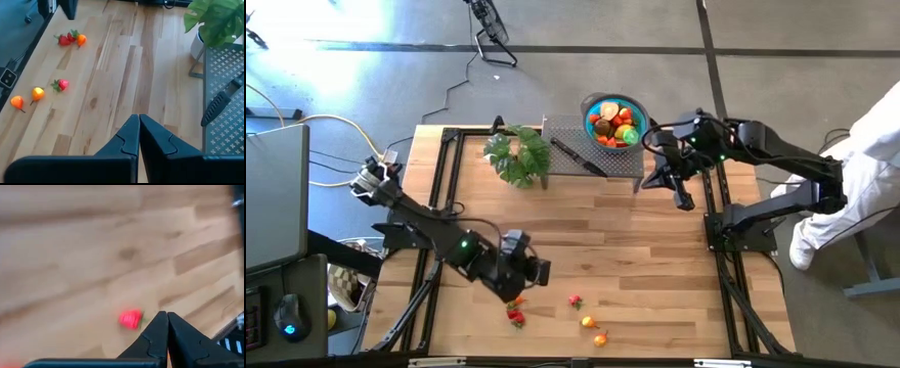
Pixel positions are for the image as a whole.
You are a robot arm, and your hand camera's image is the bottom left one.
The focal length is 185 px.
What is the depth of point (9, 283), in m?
0.209
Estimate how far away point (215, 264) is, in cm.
46.1
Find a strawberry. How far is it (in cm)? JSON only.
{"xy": [130, 319], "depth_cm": 28.5}
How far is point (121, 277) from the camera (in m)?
0.298
